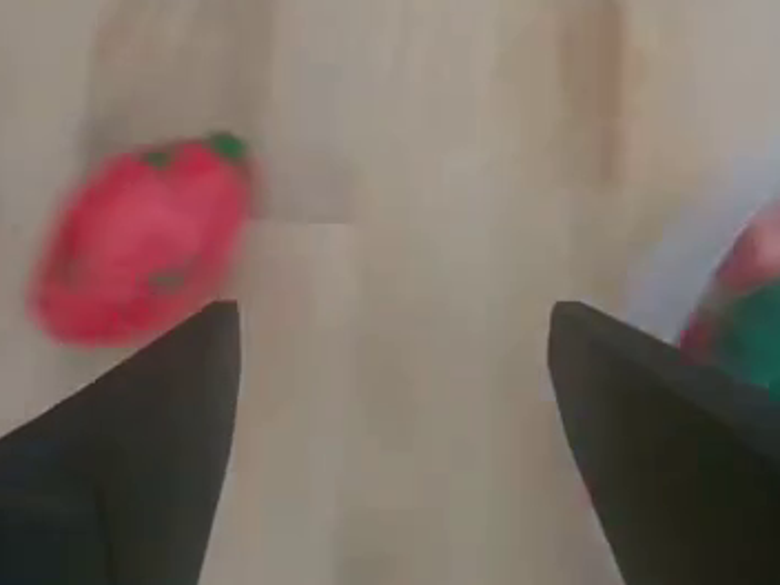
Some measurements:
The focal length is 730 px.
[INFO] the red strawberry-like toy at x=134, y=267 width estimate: 5.0 cm.
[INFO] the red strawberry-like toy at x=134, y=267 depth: 20.5 cm.
